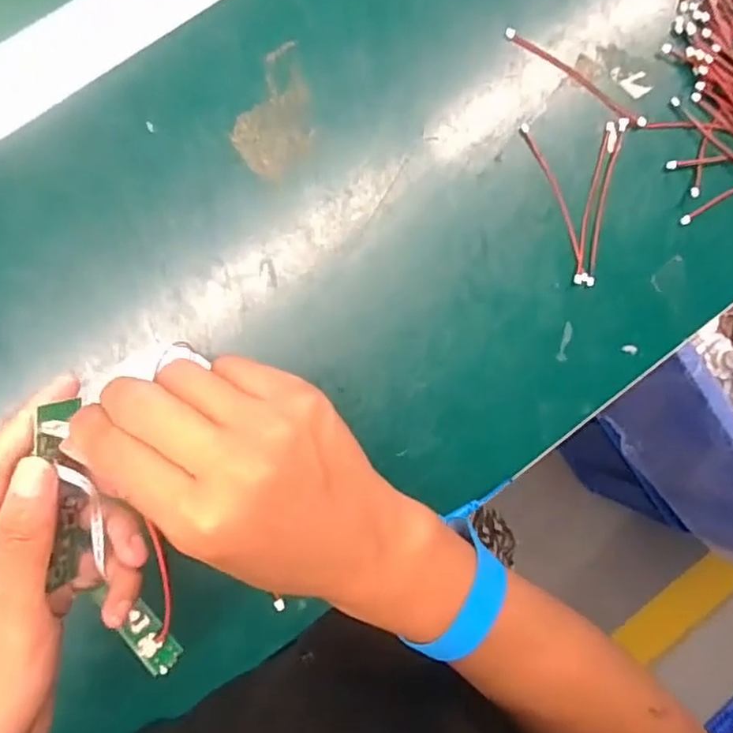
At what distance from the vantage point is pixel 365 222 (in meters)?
0.39

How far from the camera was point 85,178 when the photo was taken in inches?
14.69

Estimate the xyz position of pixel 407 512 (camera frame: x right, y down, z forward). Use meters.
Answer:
(0.018, 0.063, 0.271)

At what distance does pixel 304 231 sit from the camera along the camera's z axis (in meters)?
0.39

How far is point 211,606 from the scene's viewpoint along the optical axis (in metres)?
0.39

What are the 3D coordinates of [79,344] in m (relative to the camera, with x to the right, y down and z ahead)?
(-0.166, -0.013, 0.374)

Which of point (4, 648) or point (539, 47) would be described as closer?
point (4, 648)

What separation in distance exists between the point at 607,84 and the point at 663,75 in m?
0.04

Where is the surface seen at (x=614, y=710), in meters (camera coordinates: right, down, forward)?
(0.121, 0.168, 0.300)

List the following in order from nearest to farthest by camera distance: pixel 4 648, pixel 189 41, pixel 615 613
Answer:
pixel 4 648 → pixel 189 41 → pixel 615 613

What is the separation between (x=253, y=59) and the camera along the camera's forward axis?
1.256 feet

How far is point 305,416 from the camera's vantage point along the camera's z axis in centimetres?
23.4

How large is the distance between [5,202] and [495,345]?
29.9 cm

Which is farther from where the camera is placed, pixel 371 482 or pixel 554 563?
pixel 554 563

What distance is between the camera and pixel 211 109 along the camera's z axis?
0.38 meters

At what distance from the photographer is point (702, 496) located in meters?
0.74

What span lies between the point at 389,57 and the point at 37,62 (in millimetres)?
203

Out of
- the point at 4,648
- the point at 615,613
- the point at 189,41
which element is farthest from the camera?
the point at 615,613

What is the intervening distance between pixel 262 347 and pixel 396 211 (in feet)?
0.39

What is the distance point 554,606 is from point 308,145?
29.4 cm

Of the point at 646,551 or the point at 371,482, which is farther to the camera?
the point at 646,551

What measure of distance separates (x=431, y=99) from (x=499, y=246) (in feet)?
0.33

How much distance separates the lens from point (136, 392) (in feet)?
0.71
